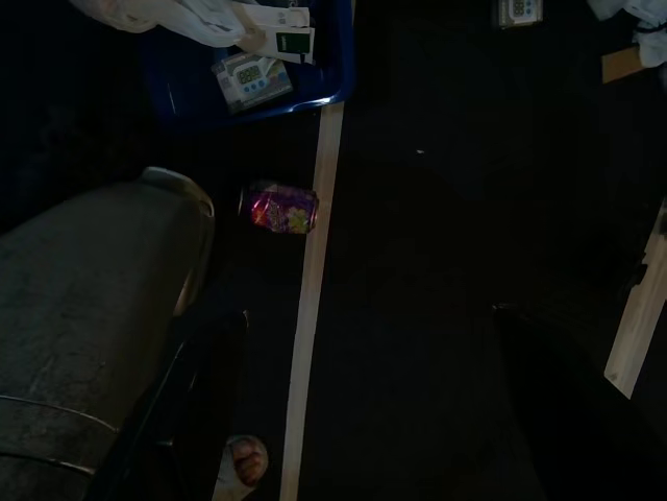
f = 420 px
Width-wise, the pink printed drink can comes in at 0.058 metres.
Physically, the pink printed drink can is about 0.089 metres in length.
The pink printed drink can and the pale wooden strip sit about 0.125 metres from each other.
